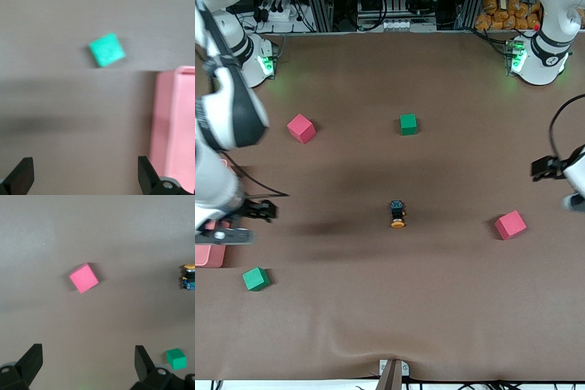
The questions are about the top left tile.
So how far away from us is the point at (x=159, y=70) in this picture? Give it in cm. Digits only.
39.0
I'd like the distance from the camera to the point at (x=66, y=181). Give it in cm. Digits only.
41.4
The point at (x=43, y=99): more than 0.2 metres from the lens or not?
yep
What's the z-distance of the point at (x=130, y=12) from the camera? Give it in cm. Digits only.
37.0
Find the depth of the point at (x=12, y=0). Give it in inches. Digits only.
13.8
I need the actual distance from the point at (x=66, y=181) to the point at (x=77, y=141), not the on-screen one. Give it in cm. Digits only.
10.0
